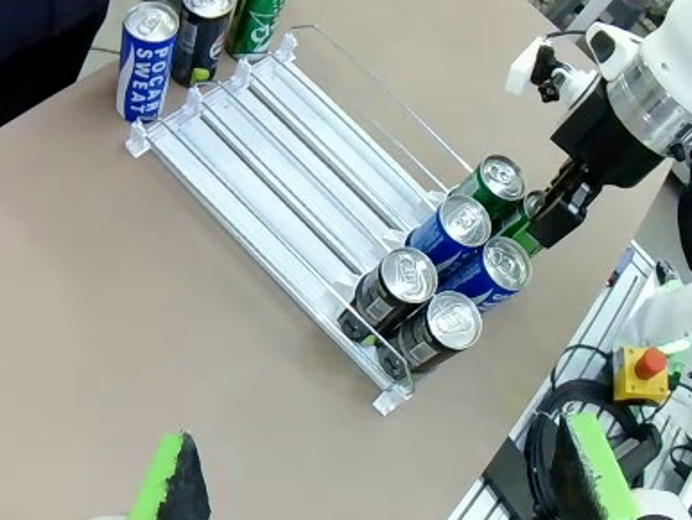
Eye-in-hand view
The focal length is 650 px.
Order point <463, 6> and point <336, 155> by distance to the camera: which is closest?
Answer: Point <336, 155>
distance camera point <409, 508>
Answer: About 0.591 meters
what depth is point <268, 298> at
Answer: About 0.629 meters
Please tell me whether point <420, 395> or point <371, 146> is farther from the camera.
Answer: Point <371, 146>
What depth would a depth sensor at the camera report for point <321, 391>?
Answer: About 0.609 meters
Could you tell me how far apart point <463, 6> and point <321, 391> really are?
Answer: About 0.644 meters
